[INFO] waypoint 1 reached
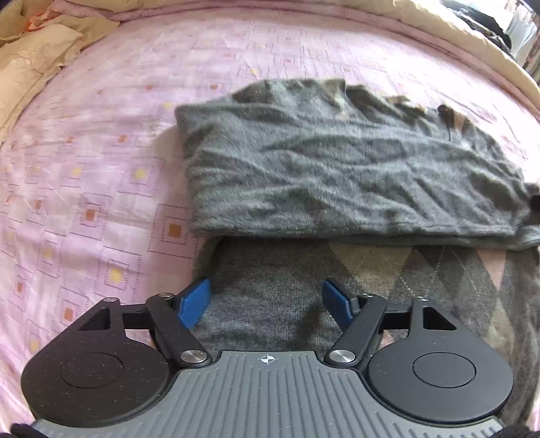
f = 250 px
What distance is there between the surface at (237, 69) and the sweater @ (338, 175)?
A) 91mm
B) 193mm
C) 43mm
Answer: B
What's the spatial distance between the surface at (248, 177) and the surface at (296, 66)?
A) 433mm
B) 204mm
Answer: B
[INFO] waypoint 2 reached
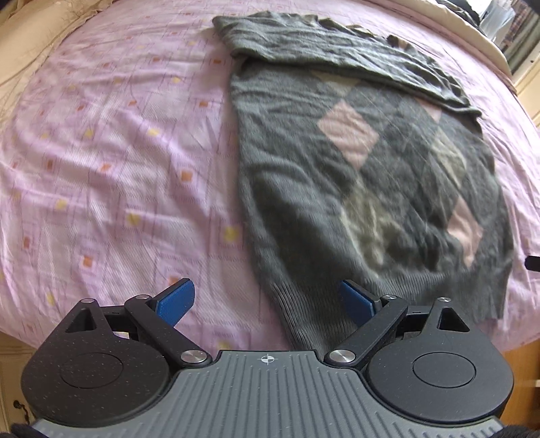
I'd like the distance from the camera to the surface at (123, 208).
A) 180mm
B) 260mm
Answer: A
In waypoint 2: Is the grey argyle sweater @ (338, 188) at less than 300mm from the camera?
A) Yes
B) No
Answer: A
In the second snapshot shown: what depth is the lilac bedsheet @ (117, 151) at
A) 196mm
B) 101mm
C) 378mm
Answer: A
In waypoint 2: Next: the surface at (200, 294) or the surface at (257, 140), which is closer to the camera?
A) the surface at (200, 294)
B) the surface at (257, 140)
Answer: A
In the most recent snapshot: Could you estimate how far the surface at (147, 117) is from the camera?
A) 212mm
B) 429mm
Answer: A
